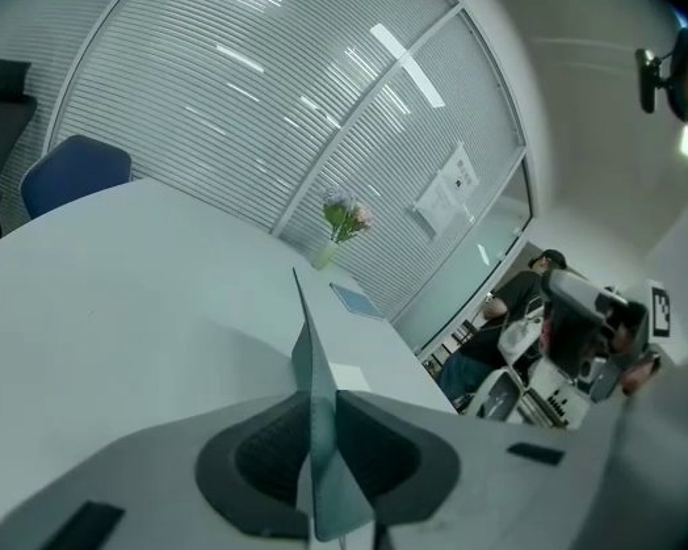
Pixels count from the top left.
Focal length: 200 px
camera-to-surface at [191, 338] distance: 7.5 inches
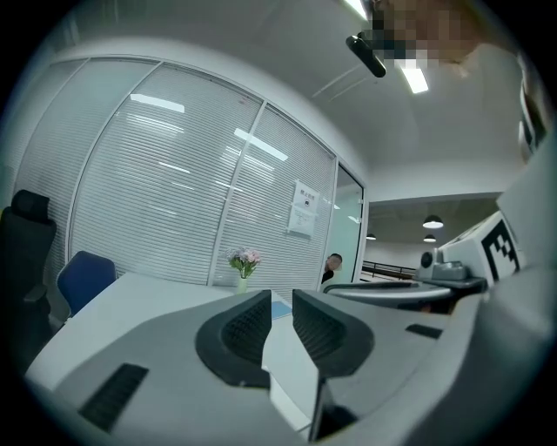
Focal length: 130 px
camera-to-surface at [164, 230] distance: 24.7 inches
